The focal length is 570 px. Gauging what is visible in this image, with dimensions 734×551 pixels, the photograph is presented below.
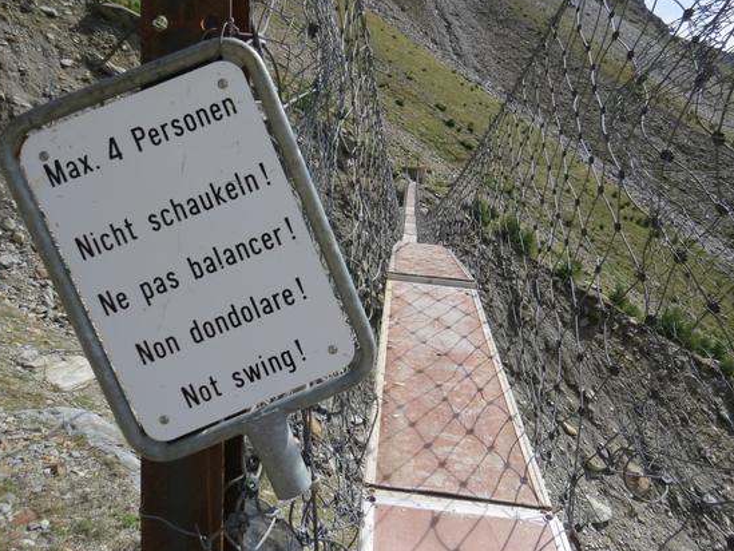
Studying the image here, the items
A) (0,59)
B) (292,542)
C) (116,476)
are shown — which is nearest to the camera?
(292,542)

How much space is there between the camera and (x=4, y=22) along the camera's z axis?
6302 millimetres

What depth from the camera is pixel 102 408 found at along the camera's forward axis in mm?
2736

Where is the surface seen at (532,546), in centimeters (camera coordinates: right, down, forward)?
(40, 66, 142)

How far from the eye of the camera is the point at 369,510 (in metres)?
1.43

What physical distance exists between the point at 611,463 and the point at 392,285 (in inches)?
65.1

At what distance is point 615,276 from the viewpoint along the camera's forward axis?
41.7 ft

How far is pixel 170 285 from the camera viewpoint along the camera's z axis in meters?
0.64

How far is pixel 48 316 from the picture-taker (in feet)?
12.6

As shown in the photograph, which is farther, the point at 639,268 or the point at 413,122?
the point at 413,122

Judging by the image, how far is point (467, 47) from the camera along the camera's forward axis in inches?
1830

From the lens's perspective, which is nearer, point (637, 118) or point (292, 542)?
point (292, 542)

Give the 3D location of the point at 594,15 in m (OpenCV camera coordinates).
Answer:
(19.37, -22.21, 48.78)

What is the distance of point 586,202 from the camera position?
16182mm

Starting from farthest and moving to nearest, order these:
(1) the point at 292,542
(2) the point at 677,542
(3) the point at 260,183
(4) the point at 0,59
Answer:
(4) the point at 0,59 > (2) the point at 677,542 > (1) the point at 292,542 > (3) the point at 260,183

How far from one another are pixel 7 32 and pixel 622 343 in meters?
8.92

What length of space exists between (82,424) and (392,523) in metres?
1.49

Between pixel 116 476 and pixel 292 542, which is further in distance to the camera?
pixel 116 476

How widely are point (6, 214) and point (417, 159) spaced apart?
10.6m

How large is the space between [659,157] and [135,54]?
708cm

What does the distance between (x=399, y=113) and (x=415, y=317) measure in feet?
58.8

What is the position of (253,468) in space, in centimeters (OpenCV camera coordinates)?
(-19, 31, 93)

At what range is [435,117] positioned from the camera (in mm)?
22953
